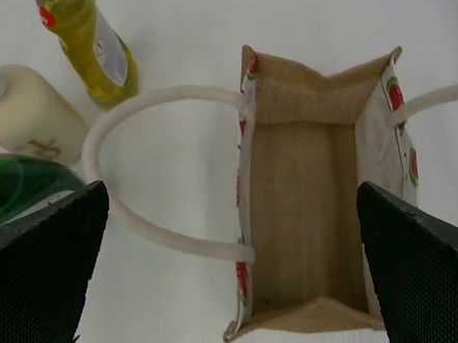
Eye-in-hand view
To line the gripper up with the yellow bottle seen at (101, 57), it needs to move thirteen centimetres left.
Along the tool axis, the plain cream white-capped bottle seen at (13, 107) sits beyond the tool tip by sixteen centimetres.
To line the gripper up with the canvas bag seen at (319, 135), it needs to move nine centimetres right.
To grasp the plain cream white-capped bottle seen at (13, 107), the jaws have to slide left.
